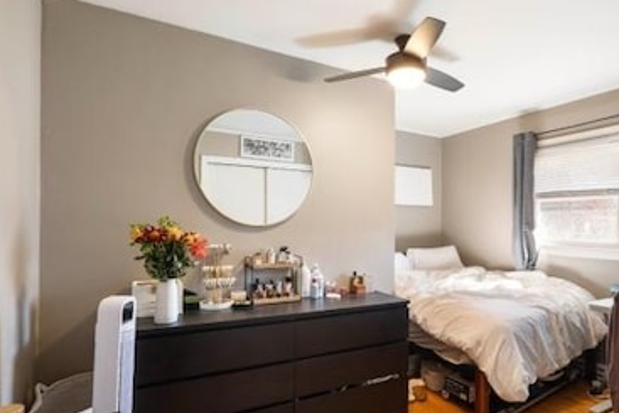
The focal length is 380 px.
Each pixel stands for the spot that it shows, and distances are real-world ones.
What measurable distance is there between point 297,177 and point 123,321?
57.1 inches

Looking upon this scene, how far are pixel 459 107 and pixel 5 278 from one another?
3563 millimetres

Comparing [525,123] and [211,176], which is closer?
[211,176]

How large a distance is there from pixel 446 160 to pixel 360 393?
3377mm

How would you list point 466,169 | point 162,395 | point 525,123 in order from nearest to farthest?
point 162,395 → point 525,123 → point 466,169

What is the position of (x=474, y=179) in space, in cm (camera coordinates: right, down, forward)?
(202, -31, 427)

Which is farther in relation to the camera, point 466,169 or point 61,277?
point 466,169

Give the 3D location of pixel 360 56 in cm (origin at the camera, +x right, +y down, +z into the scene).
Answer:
(41, -106, 275)

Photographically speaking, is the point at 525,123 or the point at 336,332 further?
the point at 525,123

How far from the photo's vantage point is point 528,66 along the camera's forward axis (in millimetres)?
2680

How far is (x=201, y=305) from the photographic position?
237 cm

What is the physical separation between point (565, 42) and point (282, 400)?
2.84 m

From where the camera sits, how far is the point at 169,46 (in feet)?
8.35

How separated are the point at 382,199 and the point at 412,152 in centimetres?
187

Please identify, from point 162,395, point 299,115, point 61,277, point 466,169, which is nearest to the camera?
point 162,395

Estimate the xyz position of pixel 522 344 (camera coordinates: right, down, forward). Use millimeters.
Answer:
(1356, 877, 2132)

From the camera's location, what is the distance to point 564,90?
10.0 ft

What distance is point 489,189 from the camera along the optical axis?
13.3ft

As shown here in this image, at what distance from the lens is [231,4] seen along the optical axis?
2.27m

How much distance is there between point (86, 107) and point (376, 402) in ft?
7.87

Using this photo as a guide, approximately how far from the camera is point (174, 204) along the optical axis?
251cm

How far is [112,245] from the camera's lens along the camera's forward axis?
237 centimetres

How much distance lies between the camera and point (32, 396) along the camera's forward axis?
6.96 ft
